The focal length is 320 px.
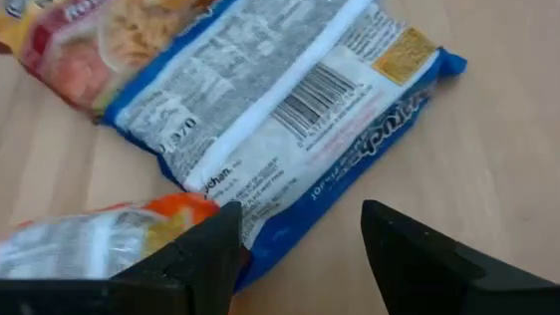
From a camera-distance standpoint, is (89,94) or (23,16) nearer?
(89,94)

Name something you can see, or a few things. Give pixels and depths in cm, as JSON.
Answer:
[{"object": "orange packet", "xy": [89, 242], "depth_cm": 11.8}]

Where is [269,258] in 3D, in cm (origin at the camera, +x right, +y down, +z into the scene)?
(-0.4, 3.7, 11.7)

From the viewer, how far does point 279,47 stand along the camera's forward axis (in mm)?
137

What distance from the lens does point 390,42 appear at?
0.12 metres

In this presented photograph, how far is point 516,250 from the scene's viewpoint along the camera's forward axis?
0.12 metres

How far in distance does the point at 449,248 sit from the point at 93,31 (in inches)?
7.07

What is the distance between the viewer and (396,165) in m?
0.14

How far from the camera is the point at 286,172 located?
11.5 cm

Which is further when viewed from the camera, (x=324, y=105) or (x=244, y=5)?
(x=244, y=5)

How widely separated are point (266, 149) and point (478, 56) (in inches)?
4.25

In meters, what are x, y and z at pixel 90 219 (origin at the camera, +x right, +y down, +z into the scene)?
(-0.076, 0.025, 0.125)

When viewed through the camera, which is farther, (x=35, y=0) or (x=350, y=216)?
(x=35, y=0)

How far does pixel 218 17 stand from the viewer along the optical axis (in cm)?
15.7

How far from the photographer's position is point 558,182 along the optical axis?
123mm

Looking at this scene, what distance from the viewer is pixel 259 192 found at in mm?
115

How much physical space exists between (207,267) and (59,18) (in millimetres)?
172

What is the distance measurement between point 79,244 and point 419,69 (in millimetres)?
143
